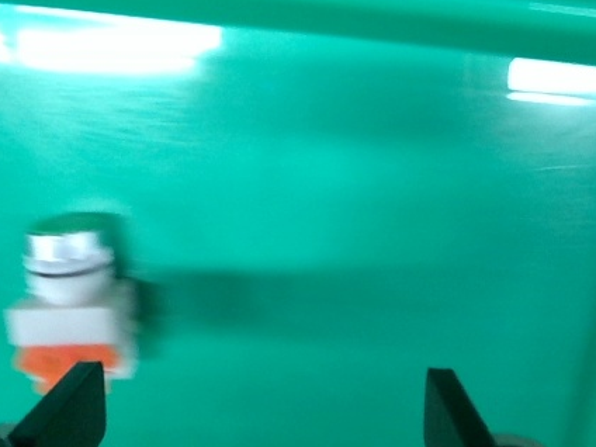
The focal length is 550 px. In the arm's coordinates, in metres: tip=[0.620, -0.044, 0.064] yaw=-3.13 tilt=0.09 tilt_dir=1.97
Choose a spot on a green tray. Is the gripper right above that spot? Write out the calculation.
Green tray: at (374, 179)
Going straight down, the gripper lands at: (269, 314)
Offset right in the picture ≈ 0.044 m
Offset up in the picture ≈ 0.056 m
Picture right, in the arm's axes = (cos(yaw), sin(yaw)) = (cos(-3.13), sin(-3.13)) = (-1.000, -0.012)
Picture up, in the arm's axes = (-sin(yaw), cos(yaw)) = (0.012, -1.000)
Move = offset right × picture right + offset up × picture up = 0.044 × (-1.000, -0.012) + 0.056 × (0.012, -1.000) = (-0.043, -0.057) m
New position = tip + move = (0.620, -0.044) + (-0.043, -0.057) = (0.577, -0.101) m
Distance to move = √((-0.043)² + (-0.057)²) = 0.071 m
Lined up (within 0.02 m)? 0.071 ≥ 0.02, so no
